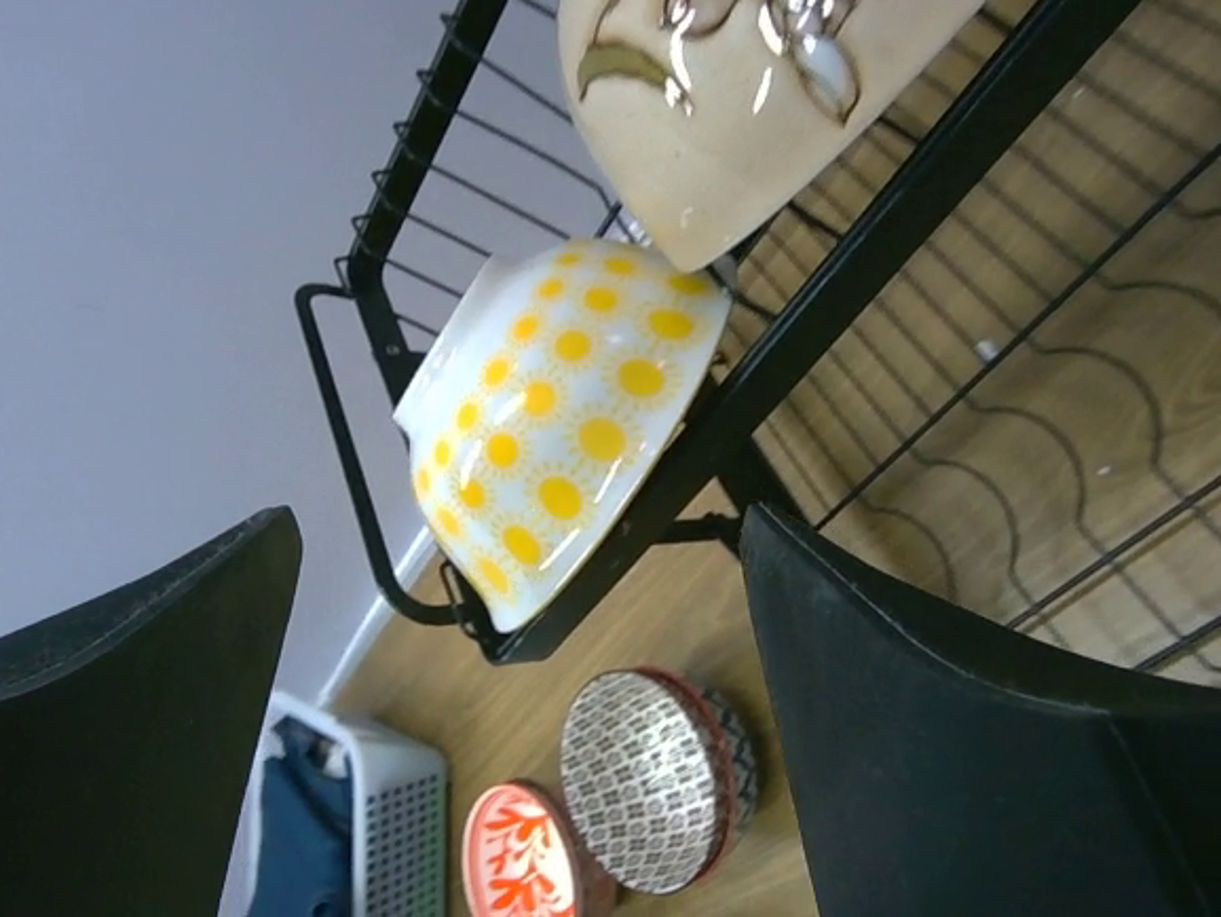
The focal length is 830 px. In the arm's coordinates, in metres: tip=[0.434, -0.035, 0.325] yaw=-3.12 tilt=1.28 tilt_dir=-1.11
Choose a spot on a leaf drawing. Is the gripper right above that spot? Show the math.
Leaf drawing: at (624, 64)
Where the gripper would land: (1175, 540)
Offset right in the image ≈ 0.023 m (as if seen from straight overhead; perspective puts the point's pixel left of the landing spot)
Offset up in the image ≈ 0.083 m
Image right, in the arm's axes = (cos(yaw), sin(yaw)) = (cos(-3.12), sin(-3.12)) = (-1.000, -0.022)
Image up, in the arm's axes = (-sin(yaw), cos(yaw)) = (0.022, -1.000)
Move = offset right × image right + offset up × image up = 0.023 × (-1.000, -0.022) + 0.083 × (0.022, -1.000) = (-0.021, -0.084) m
New position = tip + move = (0.434, -0.035) + (-0.021, -0.084) = (0.413, -0.119) m
Length of the move = √((-0.021)² + (-0.084)²) = 0.087 m
Lined up (within 0.02 m)? 0.087 ≥ 0.02, so no
